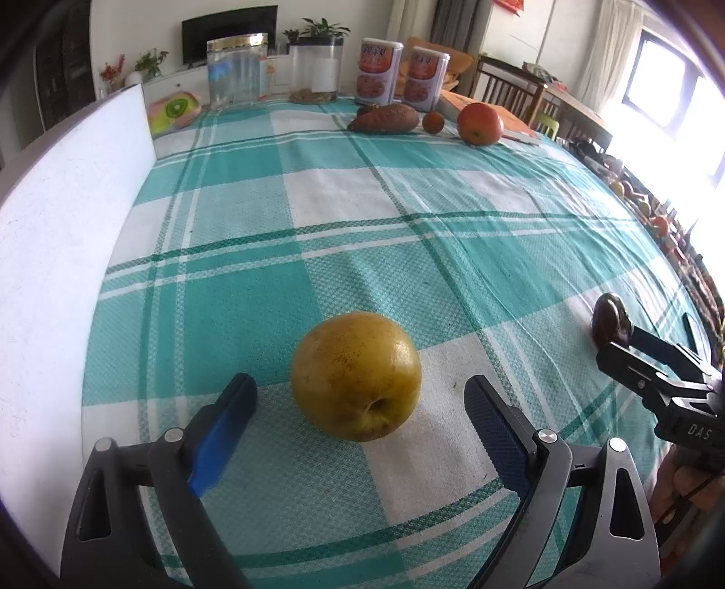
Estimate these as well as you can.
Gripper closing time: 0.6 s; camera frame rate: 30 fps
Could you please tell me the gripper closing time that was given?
It is 0.6 s.
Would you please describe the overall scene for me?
This is an indoor room with a long table covered by a patterned cloth, and a round fruit sits between two gripper fingers in the foreground. Farther back are more produce, some cans and clear containers, with chairs and a screen beyond. A hand holds another gripper at the right edge, and daylight comes in through a window.
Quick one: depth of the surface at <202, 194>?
19.2 cm
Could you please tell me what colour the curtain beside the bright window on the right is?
The curtain beside the window is a pale white or cream colour.
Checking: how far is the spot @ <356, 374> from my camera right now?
8.2 cm
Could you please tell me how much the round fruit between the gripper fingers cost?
Sorry, the photo can't tell me its price.
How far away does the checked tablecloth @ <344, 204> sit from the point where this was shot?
19.8 cm
